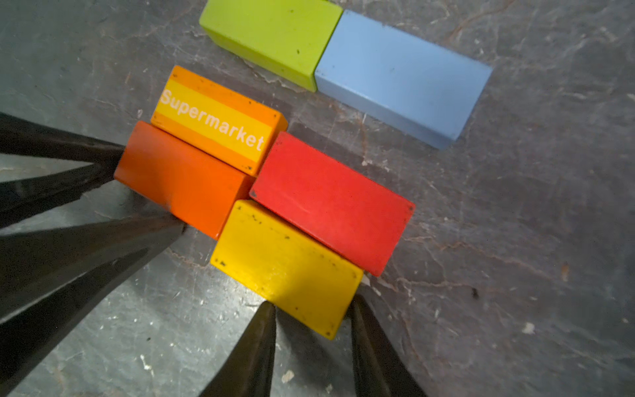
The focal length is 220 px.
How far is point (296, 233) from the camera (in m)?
0.090
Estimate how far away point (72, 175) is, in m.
0.103
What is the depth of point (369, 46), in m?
0.087
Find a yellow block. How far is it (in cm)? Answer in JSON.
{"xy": [285, 268], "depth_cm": 9.0}
